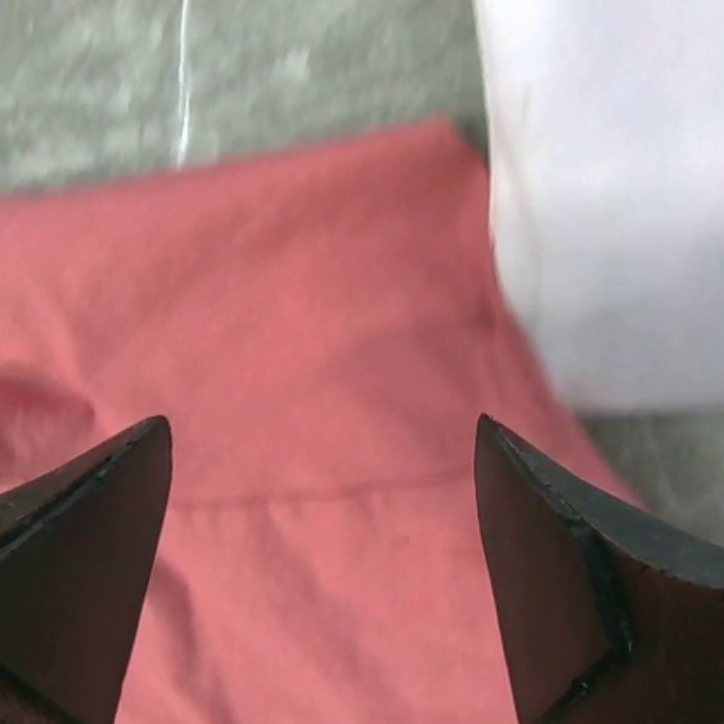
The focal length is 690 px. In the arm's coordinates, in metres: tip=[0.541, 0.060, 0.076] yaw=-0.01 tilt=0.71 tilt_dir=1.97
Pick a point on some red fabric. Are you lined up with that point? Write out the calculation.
Red fabric: pixel (297, 304)
Spot straight below the gripper: (389, 368)
Error right in the picture ≈ -0.028 m
Error up in the picture ≈ 0.018 m
Picture right, in the arm's axes = (cos(yaw), sin(yaw)) = (cos(-0.01), sin(-0.01)) = (1.000, -0.010)
Picture up, in the arm's axes = (-sin(yaw), cos(yaw)) = (0.010, 1.000)
Move = error right * picture right + error up * picture up = -0.028 * (1.000, -0.010) + 0.018 * (0.010, 1.000) = (-0.028, 0.018) m
Goal = tip + move = (0.541, 0.060) + (-0.028, 0.018) = (0.513, 0.078) m
Length of the move = sqrt((-0.028)^2 + 0.018^2) = 0.033 m
Lined up (within 0.02 m)? 0.033 >= 0.02, so no
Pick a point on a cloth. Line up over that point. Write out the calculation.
Cloth: pixel (686, 91)
Spot straight below the gripper: (389, 368)
Error right in the picture ≈ 0.069 m
Error up in the picture ≈ 0.072 m
Picture right, in the arm's axes = (cos(yaw), sin(yaw)) = (cos(-0.01), sin(-0.01)) = (1.000, -0.010)
Picture up, in the arm's axes = (-sin(yaw), cos(yaw)) = (0.010, 1.000)
Move = error right * picture right + error up * picture up = 0.069 * (1.000, -0.010) + 0.072 * (0.010, 1.000) = (0.070, 0.071) m
Goal = tip + move = (0.541, 0.060) + (0.070, 0.071) = (0.611, 0.131) m
Length of the move = sqrt(0.070^2 + 0.071^2) = 0.100 m
Lined up before the move (within 0.02 m)? 0.100 >= 0.02, so no
